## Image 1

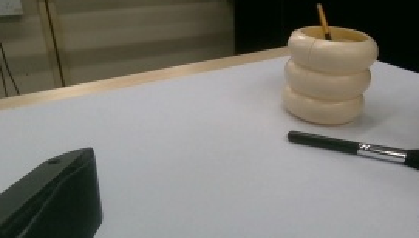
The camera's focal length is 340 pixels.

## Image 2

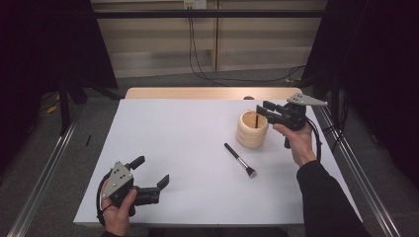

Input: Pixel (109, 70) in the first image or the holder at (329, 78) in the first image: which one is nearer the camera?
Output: holder at (329, 78) in the first image
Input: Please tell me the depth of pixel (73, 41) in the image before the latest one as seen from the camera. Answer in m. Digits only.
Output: 1.49
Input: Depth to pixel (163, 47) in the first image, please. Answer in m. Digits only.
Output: 1.74
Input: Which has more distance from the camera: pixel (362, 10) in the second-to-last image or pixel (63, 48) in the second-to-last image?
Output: pixel (63, 48) in the second-to-last image
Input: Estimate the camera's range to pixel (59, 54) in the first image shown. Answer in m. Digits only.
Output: 1.48
